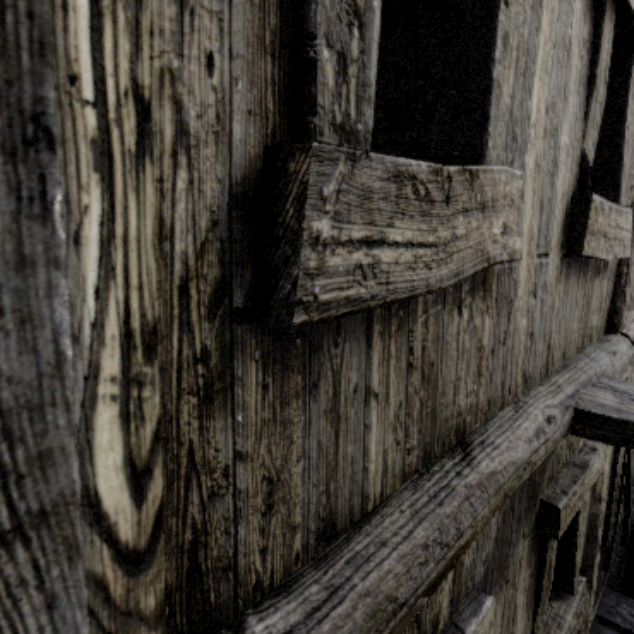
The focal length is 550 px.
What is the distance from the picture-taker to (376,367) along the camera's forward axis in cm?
139

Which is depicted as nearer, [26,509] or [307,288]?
[26,509]

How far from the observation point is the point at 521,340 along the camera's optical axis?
95.6 inches

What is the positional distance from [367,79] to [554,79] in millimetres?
1615

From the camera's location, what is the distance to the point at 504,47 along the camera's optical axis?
69.3 inches

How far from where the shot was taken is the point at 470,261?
163cm

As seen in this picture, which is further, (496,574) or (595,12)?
(595,12)

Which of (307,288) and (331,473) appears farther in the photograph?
(331,473)

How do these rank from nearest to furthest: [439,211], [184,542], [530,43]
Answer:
[184,542], [439,211], [530,43]

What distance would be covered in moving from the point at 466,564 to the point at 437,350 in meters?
1.00

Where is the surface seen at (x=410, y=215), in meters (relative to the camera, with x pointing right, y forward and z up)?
(0.20, 1.27, 0.22)

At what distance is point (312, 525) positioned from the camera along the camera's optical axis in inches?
47.5

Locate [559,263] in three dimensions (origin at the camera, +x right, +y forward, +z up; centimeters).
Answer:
(114, 284, 25)

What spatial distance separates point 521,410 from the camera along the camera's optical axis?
2.36 metres

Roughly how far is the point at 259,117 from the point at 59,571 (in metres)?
0.75

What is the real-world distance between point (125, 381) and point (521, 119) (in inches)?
76.1

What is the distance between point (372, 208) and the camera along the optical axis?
3.65 feet

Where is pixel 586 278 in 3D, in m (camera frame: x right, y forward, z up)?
(1.56, 3.51, 0.22)

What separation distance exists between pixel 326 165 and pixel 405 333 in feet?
2.20

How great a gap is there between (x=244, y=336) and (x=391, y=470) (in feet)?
2.48

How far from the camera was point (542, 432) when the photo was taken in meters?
2.35

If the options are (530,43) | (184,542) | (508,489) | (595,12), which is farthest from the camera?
(595,12)

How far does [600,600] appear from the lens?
557 centimetres
